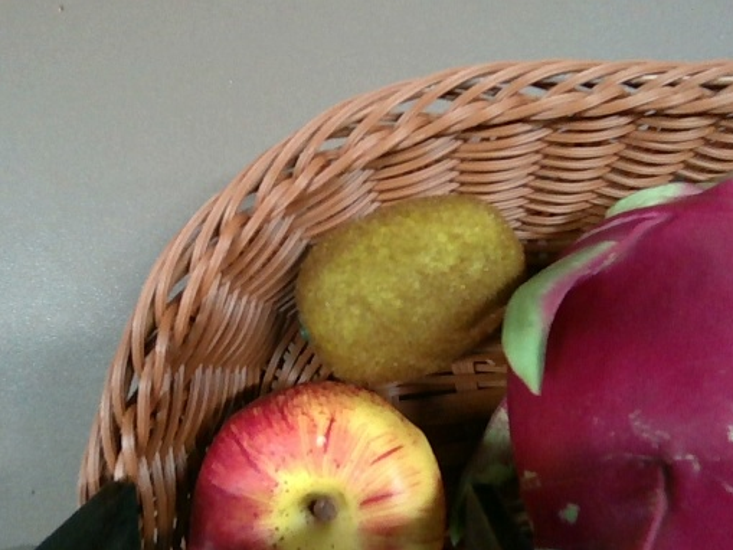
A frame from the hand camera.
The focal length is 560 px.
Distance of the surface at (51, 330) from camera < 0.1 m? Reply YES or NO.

NO

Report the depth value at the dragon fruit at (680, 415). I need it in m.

0.11 m

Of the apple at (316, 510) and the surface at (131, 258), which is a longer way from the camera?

the surface at (131, 258)

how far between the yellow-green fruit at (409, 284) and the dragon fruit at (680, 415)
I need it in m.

0.07 m

